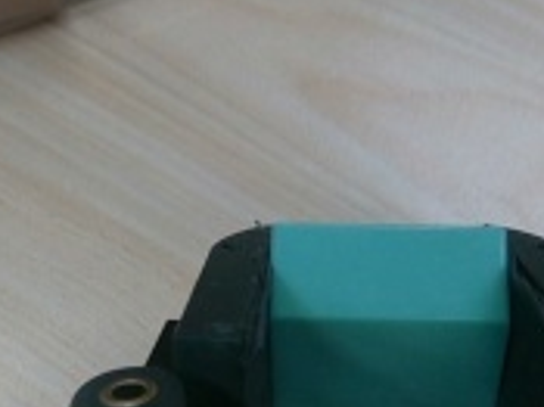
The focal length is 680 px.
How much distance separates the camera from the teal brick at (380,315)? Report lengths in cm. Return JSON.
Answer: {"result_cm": 8.6}
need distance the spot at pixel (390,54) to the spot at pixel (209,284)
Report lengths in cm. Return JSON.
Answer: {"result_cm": 10.5}
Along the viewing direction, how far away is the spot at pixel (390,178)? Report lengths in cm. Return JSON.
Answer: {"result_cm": 15.7}
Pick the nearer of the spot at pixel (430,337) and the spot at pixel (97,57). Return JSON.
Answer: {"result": "spot at pixel (430,337)"}
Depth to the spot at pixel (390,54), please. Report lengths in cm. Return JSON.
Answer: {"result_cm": 17.0}
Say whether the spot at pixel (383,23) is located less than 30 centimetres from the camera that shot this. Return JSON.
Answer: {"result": true}
